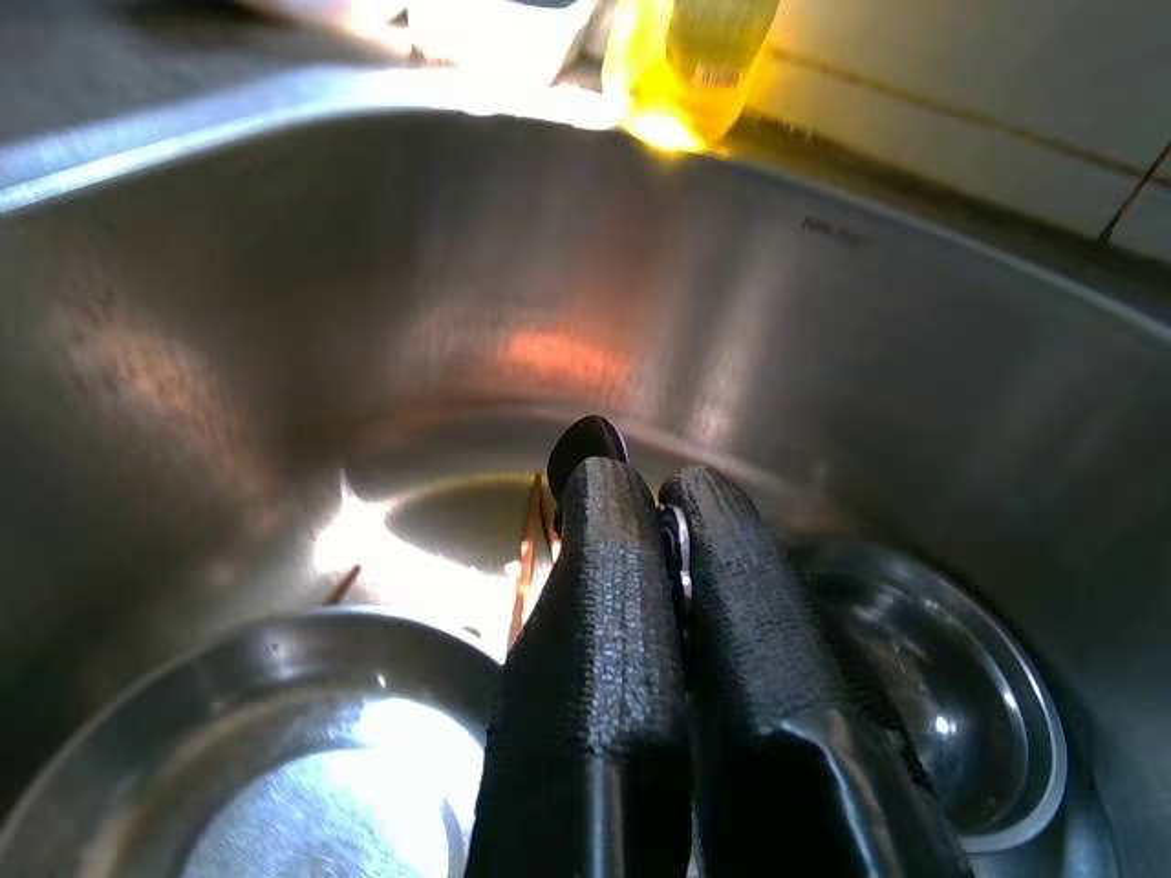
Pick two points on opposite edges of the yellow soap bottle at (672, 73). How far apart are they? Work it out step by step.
Physical size ≈ 7.3 cm
Opposite edges: (602, 73), (751, 73)
Apparent size = 751 − 602 = 149 px
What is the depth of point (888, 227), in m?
0.35
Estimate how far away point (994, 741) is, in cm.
35.6
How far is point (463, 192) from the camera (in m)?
0.34
